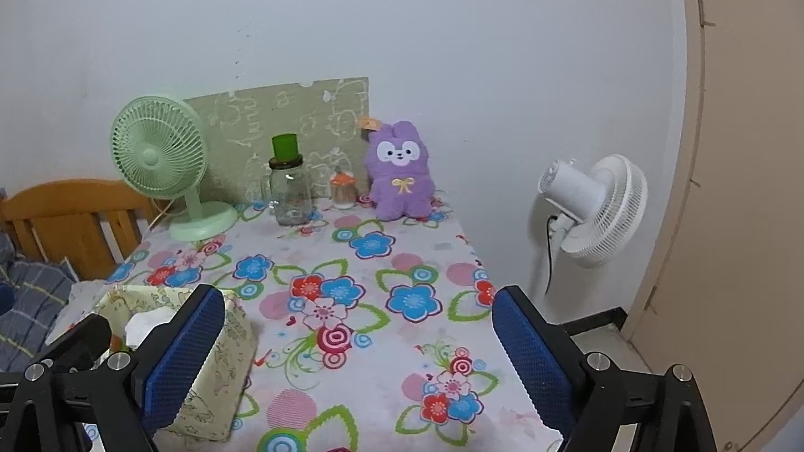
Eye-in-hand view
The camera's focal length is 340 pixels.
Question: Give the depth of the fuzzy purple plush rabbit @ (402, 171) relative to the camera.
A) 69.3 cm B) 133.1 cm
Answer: A)

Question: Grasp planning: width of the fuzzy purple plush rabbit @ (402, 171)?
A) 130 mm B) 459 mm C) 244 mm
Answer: A)

